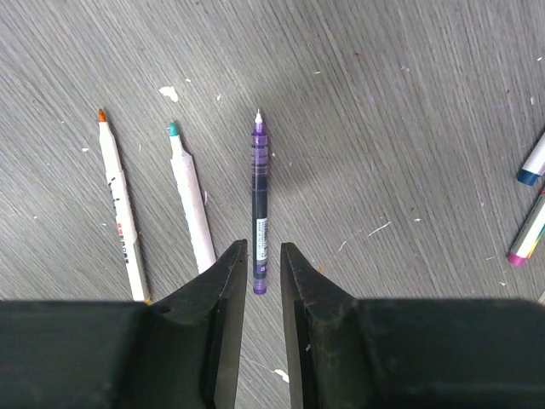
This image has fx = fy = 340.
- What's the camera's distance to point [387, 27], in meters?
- Looks like 0.173 meters.
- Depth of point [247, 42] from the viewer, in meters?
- The camera is 0.175 meters from point [247, 42].
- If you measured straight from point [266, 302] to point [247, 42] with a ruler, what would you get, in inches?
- Close to 6.7 inches.
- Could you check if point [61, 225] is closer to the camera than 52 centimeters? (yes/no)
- yes
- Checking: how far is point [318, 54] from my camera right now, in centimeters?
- About 17.8 centimeters from the camera.
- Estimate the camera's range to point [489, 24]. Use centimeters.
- Around 17.2 centimeters.
